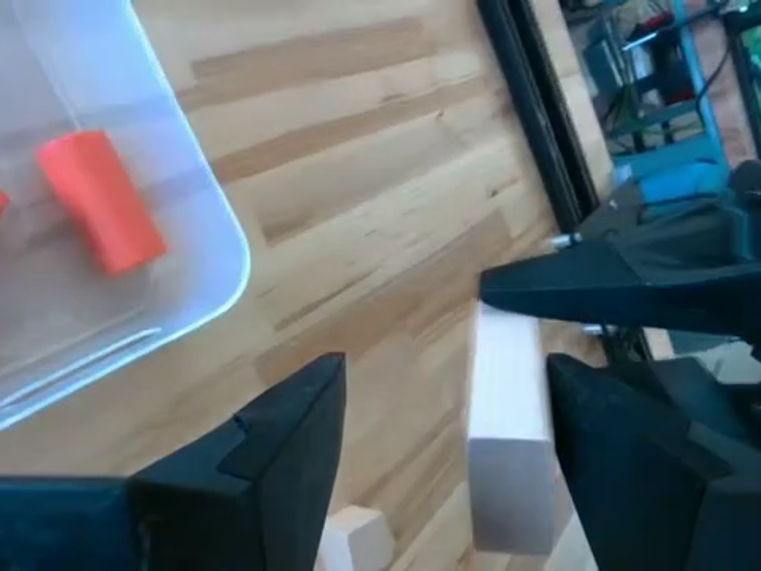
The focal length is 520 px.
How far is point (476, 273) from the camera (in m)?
0.45
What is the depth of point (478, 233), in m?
0.46
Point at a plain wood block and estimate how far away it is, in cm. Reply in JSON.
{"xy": [509, 441], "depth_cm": 9.1}
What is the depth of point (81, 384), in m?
0.23
